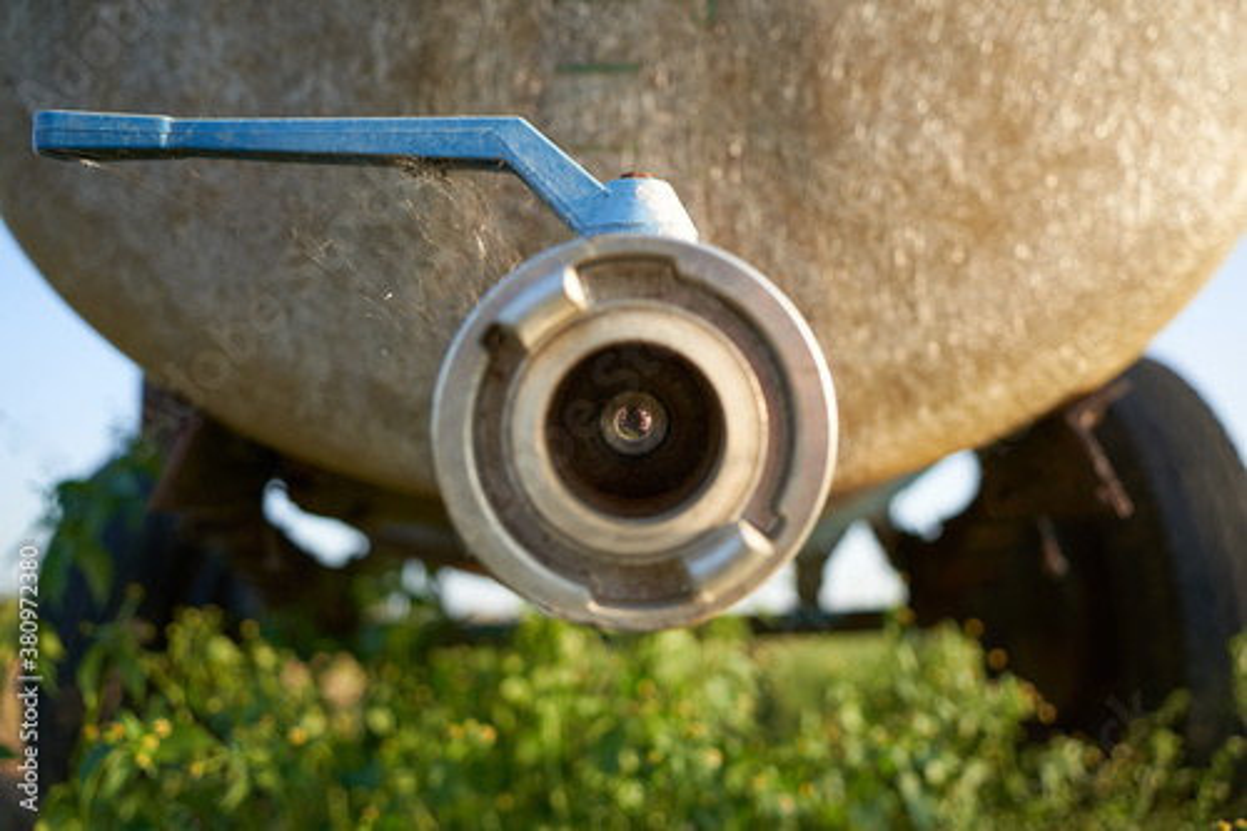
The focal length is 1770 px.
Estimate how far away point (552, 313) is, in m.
0.41
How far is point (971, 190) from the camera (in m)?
0.56
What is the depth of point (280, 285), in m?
0.58
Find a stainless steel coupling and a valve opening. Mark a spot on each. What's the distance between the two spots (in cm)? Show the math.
Stainless steel coupling: at (632, 430), depth: about 44.5 cm
Valve opening: at (634, 430), depth: about 44.5 cm
Offset in the image plane: about 0.1 cm
Depth offset = 44.5 - 44.5 = 0.0 cm
Total distance = sqrt(offset in the image plane^2 + depth offset^2) = sqrt(0.1^2 + 0.0^2) = 0.1 cm
